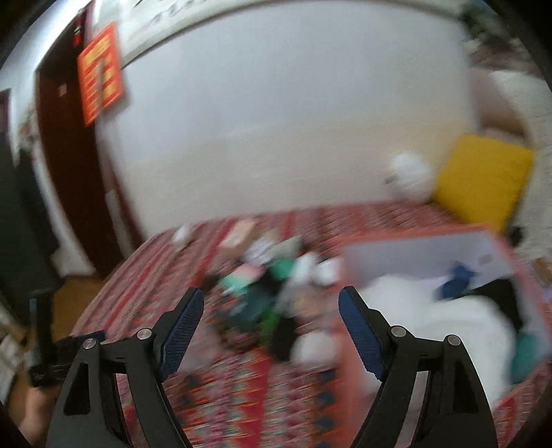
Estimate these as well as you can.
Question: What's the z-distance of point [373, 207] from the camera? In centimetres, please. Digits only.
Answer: 65.4

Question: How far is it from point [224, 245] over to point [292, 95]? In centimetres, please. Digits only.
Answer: 54.4

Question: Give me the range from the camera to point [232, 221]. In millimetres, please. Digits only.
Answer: 777

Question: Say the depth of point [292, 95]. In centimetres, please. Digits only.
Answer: 61.4

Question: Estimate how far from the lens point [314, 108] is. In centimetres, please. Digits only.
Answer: 62.6

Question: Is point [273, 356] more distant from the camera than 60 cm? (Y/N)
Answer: N

